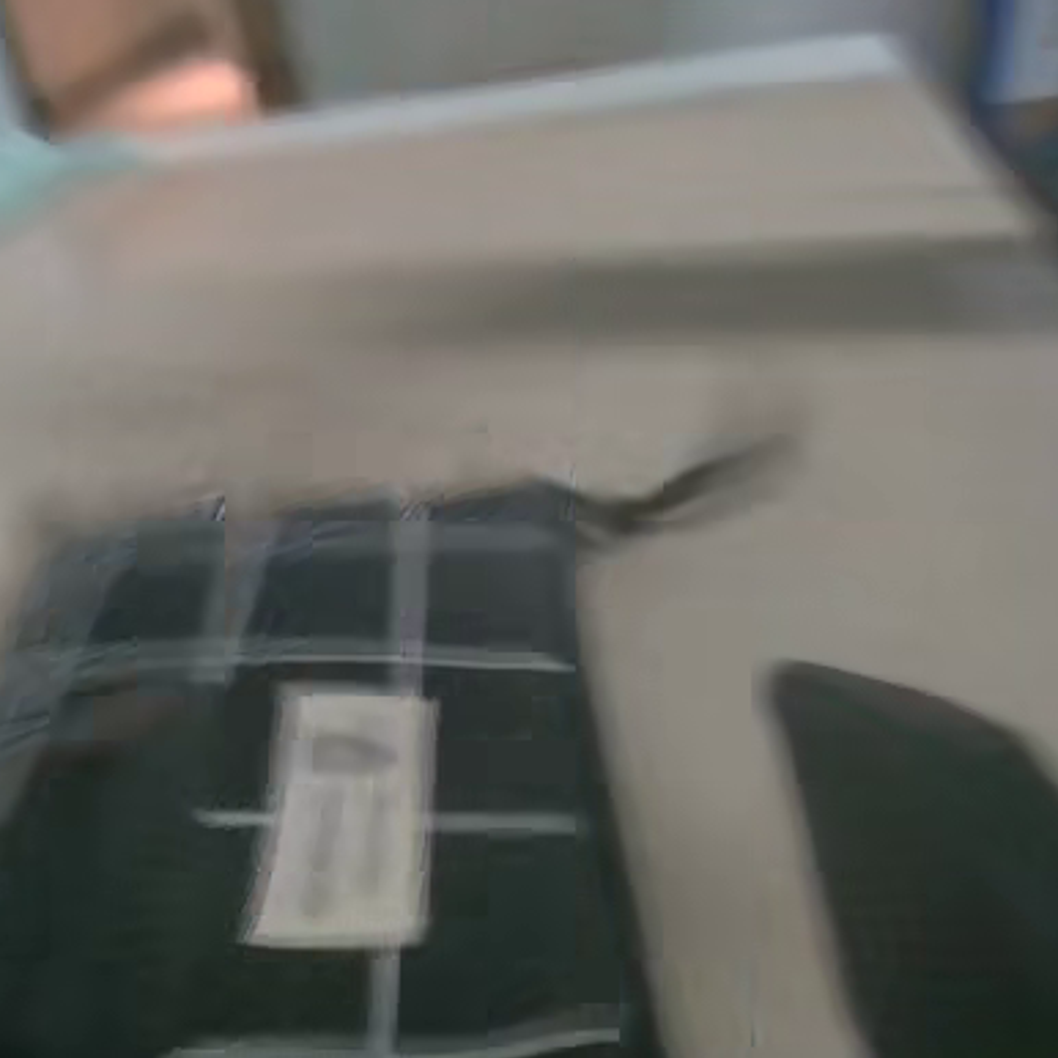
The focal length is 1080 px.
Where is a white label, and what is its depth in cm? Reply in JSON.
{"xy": [341, 859], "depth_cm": 17.3}
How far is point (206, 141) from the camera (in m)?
0.707
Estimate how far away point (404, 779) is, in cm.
18.7
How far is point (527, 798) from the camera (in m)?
0.181
